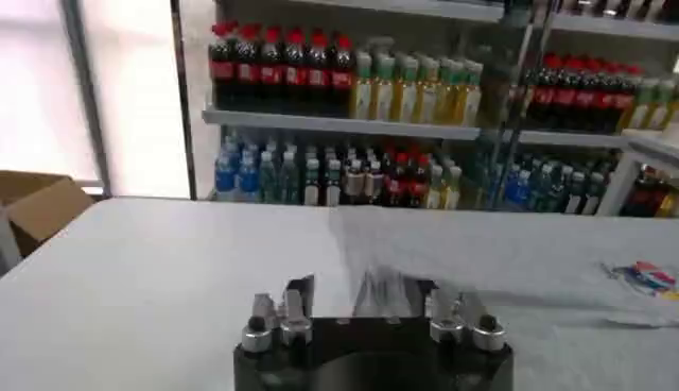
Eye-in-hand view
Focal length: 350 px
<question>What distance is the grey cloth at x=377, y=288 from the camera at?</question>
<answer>~0.289 meters</answer>
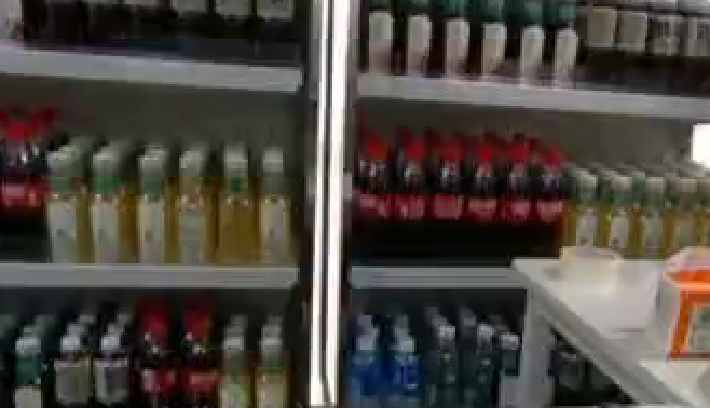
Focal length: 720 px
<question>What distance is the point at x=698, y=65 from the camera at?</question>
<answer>~1.430 meters</answer>
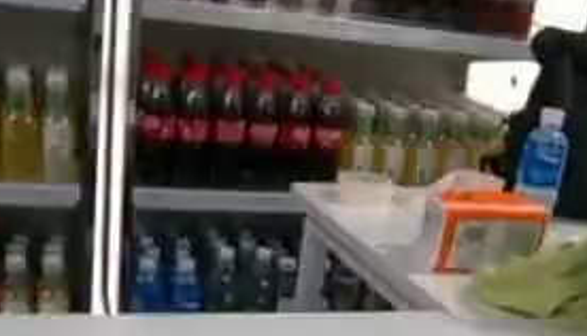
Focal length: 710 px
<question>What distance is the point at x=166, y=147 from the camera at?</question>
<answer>~1.394 meters</answer>
